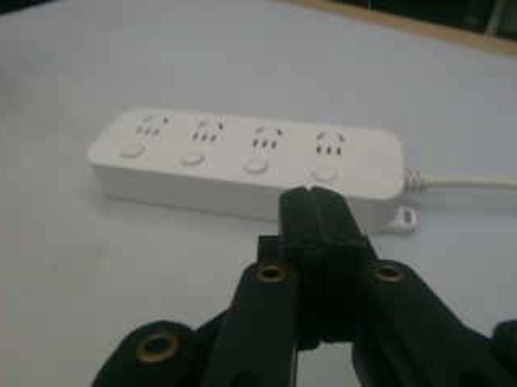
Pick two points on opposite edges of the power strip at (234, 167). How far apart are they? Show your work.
Real size ≈ 19.5 cm
Opposite edges: (87, 153), (403, 184)
Size in the image = √((403 - 87)² + (184 - 153)²) = 318 px
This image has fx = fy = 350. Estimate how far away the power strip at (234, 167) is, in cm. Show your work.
Distance from the camera = focal length × real size / size in the image = 350 × 19.5 / 318 = 21.5 cm
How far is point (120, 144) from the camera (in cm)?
23.2
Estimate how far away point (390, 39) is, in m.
0.418
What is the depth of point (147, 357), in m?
0.054
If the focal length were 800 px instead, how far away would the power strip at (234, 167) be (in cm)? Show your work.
Distance from the camera = focal length × real size / size in the image = 800 × 19.5 / 318 = 49.1 cm
